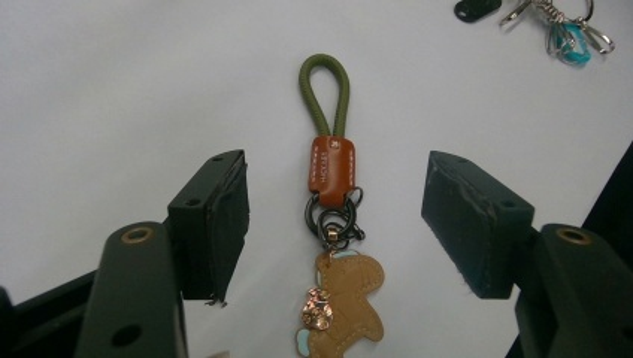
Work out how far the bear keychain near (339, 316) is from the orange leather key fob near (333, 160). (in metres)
Approximately 0.080 m
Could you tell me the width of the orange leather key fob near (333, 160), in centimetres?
Approximately 2.5 cm
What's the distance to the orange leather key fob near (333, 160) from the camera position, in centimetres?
Approximately 17.9 cm
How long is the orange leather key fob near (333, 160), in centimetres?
Approximately 4.1 cm
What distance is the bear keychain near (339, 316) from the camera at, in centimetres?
Approximately 15.7 cm
